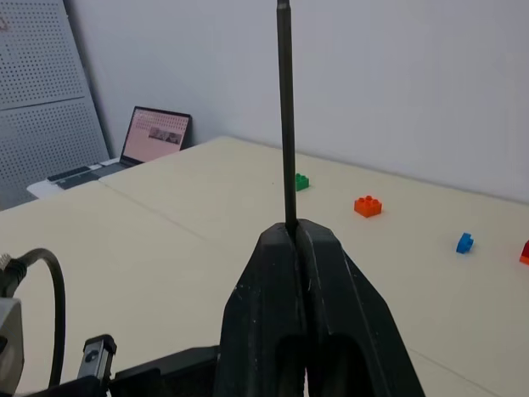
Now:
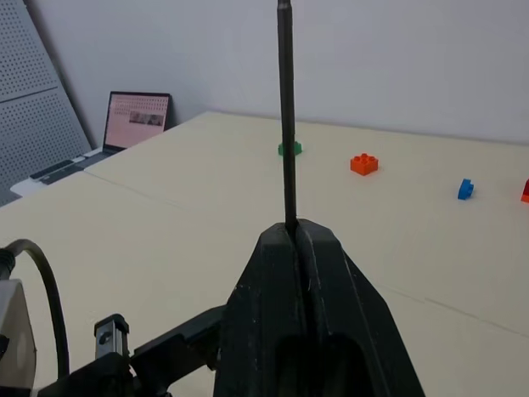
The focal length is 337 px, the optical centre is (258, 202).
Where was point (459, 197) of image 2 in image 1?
[458, 251]
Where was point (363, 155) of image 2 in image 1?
[368, 197]
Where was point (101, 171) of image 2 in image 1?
[115, 182]
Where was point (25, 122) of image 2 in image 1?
[50, 126]
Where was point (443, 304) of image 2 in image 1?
[428, 358]
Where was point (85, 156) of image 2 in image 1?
[102, 165]
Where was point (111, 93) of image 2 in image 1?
[135, 107]
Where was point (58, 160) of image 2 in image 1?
[75, 165]
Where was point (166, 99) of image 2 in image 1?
[187, 119]
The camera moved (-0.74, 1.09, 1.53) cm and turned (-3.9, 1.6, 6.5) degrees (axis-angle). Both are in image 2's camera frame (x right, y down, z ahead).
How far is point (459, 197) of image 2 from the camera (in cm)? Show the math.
Match in image 1: (458, 251)
Lens distortion: small
Corrected for the turn = (458, 251) rotated by (3.9, -1.6, -6.5) degrees = (447, 205)
Disparity in x = 447 - 459 = -12 px
Pixels from centre = 447 - 258 = 189 px
Depth = (focal length · move right - pixels from centre · move ahead) / disparity = (337 · (-0.74) - 189 · 1.53) / (-12) = (-249.38 - 289.17) / (-12) = -538.55 / (-12) = 44.9 cm
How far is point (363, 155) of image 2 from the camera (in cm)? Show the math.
Match in image 1: (368, 197)
Lens distortion: small
Corrected for the turn = (368, 197) rotated by (3.9, -1.6, -6.5) degrees = (356, 162)
Disparity in x = 356 - 363 = -7 px, too small to triangulate
Depth by eye ≈ 54.5 cm
